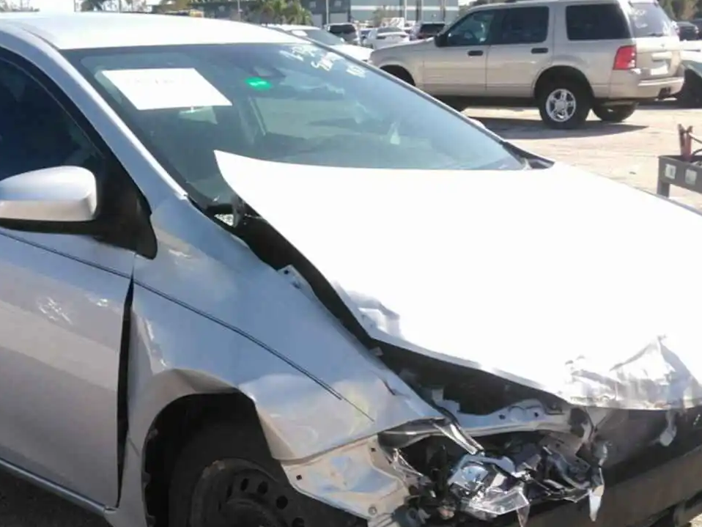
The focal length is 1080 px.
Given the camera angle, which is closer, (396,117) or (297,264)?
(297,264)

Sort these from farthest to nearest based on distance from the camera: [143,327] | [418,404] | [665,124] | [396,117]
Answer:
[665,124] → [396,117] → [143,327] → [418,404]

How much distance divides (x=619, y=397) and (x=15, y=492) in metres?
2.53

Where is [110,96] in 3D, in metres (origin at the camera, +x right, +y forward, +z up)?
(-0.74, 3.30, 0.51)

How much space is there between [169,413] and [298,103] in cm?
141

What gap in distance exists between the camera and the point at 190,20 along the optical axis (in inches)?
165

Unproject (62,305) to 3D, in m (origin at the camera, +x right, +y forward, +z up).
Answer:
(-0.84, 3.08, -0.12)

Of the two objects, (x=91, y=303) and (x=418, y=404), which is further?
(x=91, y=303)

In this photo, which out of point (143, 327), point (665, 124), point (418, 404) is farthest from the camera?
point (665, 124)

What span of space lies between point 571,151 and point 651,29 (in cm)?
376

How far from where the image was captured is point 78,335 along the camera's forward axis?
304 centimetres

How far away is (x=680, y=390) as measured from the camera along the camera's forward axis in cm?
262

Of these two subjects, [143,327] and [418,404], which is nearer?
[418,404]

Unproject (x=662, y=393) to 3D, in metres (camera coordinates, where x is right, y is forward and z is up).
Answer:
(0.74, 2.59, -0.31)

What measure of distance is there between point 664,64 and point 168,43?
1370 cm

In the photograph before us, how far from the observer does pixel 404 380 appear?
251cm

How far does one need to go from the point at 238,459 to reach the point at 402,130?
1667 mm

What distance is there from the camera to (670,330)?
2763 millimetres

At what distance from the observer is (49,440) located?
3.22 metres

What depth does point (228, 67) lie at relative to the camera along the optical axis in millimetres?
3776

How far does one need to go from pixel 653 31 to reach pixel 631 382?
14.8m

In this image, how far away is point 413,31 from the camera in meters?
49.9

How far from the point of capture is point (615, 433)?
8.95ft
